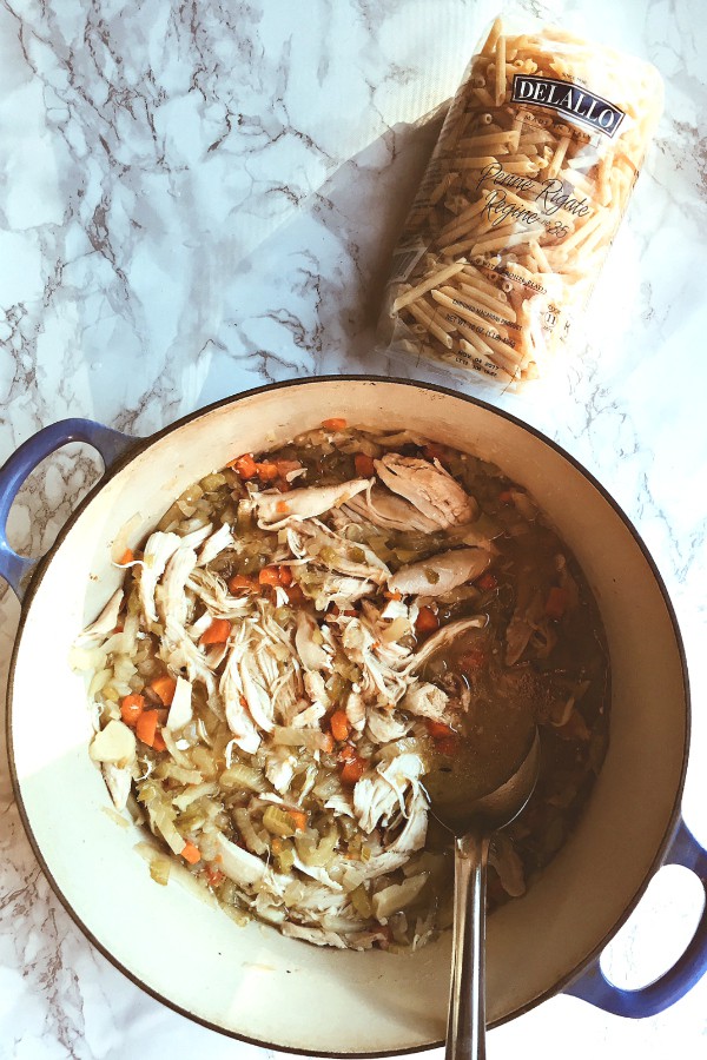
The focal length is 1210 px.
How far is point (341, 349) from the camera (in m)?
0.887
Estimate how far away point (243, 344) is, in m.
0.885
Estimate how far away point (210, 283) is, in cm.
88.2
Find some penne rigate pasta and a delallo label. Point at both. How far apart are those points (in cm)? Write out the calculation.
Penne rigate pasta: at (521, 201), depth: about 77.2 cm
Delallo label: at (568, 101), depth: about 75.3 cm
Gap across the image: about 6.3 cm
Depth gap = 77.2 - 75.3 = 1.9 cm
Total distance = sqrt(gap across the image^2 + depth gap^2) = sqrt(6.3^2 + 1.9^2) = 6.6 cm
